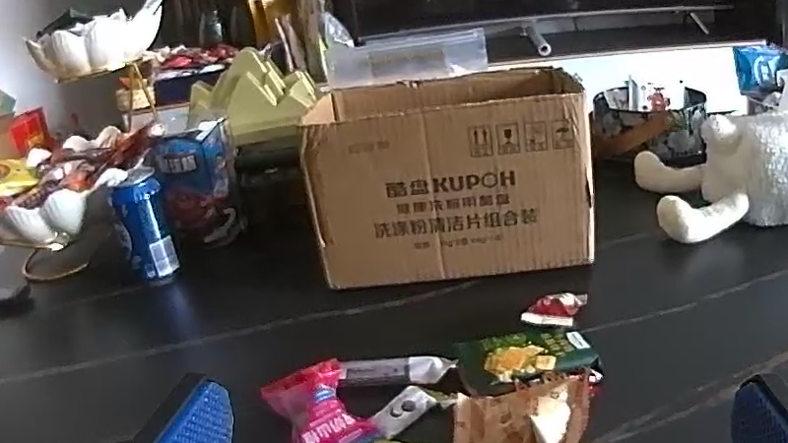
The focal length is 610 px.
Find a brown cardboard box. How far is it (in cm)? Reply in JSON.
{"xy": [453, 177], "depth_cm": 47.9}
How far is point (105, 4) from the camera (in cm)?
295.9
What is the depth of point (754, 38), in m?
1.631
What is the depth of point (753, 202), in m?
0.539
